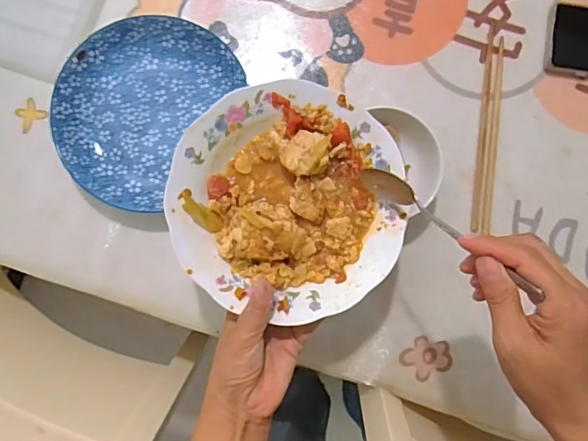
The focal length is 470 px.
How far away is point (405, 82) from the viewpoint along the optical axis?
519mm

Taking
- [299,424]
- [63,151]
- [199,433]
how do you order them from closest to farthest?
[199,433] → [63,151] → [299,424]

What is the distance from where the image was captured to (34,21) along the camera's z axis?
508 millimetres

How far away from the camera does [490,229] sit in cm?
51.1

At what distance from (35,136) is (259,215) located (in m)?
0.303

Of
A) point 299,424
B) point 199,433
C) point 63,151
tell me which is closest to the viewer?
point 199,433

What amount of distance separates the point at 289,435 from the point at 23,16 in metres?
0.731

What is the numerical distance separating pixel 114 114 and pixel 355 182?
0.279m

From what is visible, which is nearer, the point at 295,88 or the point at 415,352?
the point at 295,88

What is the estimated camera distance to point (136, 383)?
590 mm

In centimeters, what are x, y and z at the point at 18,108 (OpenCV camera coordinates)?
(-30.5, -12.4, 52.2)

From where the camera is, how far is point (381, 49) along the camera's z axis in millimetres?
522

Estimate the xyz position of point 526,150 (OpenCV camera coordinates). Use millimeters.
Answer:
(254, -77, 514)

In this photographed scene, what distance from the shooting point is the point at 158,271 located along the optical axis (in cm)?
51.1

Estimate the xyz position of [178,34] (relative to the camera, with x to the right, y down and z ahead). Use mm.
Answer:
(-122, -197, 494)

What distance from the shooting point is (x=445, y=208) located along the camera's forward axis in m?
0.527

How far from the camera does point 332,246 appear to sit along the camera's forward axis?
1.327 feet

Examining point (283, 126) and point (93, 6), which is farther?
point (93, 6)

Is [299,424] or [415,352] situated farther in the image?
[299,424]

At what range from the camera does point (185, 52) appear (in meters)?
0.507

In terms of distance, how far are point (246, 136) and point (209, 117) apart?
3.6 cm

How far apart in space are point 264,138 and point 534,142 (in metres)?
0.307

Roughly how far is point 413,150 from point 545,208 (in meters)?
0.164
